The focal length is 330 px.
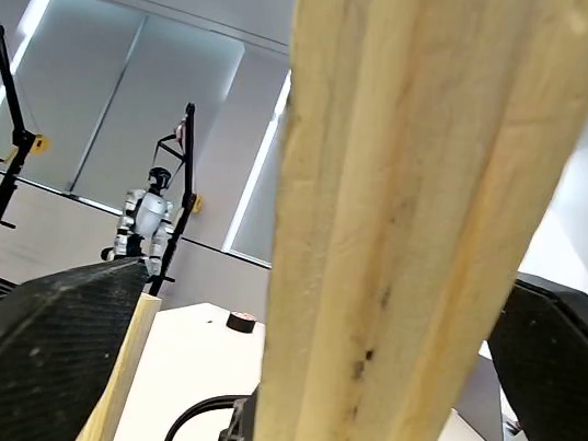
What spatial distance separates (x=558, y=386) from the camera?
0.190 feet

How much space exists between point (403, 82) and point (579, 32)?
20mm

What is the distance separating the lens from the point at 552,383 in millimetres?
59

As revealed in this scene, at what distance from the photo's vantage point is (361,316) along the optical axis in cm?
5.7

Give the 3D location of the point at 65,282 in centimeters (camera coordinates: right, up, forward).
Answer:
(-4.3, -1.2, 6.6)

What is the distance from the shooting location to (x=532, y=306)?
0.065 metres

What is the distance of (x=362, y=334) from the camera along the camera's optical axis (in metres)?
0.058

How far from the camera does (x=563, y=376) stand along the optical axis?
5.7cm

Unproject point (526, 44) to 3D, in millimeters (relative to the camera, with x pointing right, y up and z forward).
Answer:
(27, 21, 39)

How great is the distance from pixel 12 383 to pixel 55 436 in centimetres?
1.8

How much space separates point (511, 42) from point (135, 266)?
0.303 feet

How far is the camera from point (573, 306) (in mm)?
58

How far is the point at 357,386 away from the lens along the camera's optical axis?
0.063 m

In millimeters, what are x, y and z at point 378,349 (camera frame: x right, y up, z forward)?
(16, -24, 59)

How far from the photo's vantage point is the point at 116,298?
82 millimetres
